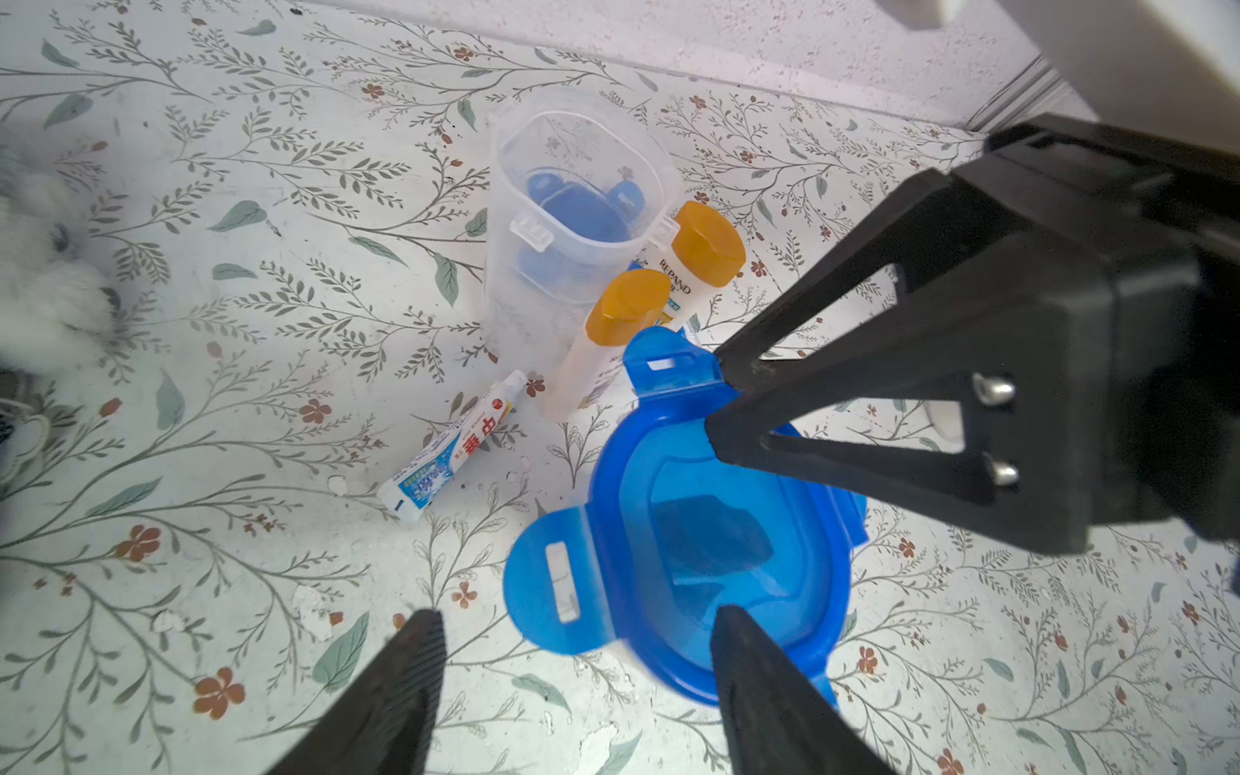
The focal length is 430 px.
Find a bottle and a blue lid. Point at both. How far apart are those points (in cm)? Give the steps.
Bottle: pixel (630, 305), depth ≈ 18.6 cm
Blue lid: pixel (695, 534), depth ≈ 12.9 cm
Difference across the image ≈ 7.5 cm
Depth difference = 18.6 - 12.9 = 5.7 cm
Straight-line distance = sqrt(difference across the image^2 + depth difference^2) = sqrt(7.5^2 + 5.7^2) = 9.4 cm
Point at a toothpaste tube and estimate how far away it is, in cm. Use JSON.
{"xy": [420, 480], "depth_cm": 23.1}
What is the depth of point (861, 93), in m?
0.566
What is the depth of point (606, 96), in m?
0.401
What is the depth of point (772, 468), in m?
0.114
